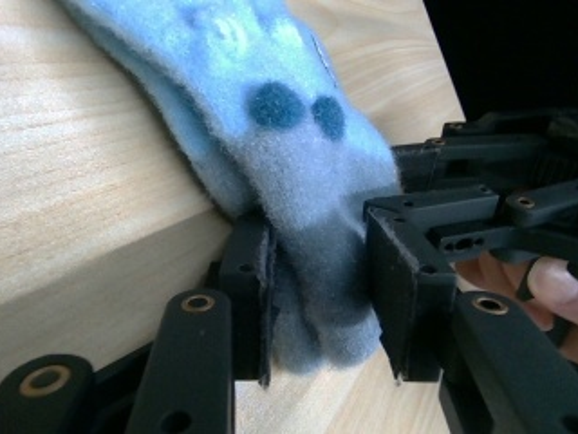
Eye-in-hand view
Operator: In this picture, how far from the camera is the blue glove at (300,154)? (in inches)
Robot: 3.8
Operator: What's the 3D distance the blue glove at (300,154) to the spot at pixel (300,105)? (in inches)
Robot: 0.6
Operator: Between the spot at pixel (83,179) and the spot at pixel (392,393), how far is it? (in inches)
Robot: 5.3
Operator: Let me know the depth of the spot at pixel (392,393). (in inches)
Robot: 6.0
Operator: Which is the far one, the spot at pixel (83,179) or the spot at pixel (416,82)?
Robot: spot at pixel (416,82)
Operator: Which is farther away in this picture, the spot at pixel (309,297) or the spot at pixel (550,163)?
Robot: spot at pixel (550,163)
